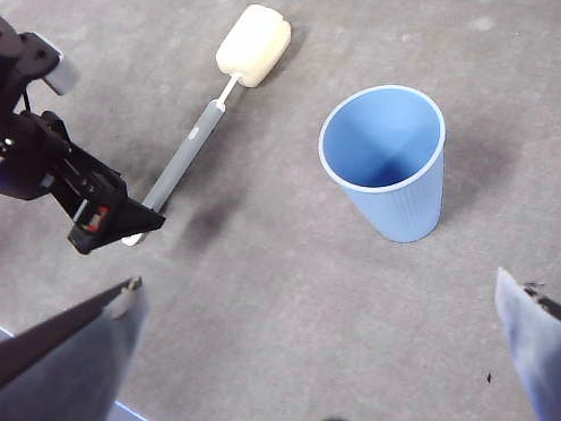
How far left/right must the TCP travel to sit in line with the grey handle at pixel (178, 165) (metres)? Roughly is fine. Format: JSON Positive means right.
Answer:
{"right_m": -0.15}
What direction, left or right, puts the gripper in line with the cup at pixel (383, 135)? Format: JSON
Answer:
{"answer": "right"}
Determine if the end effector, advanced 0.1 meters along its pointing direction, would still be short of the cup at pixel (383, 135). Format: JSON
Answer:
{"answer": true}
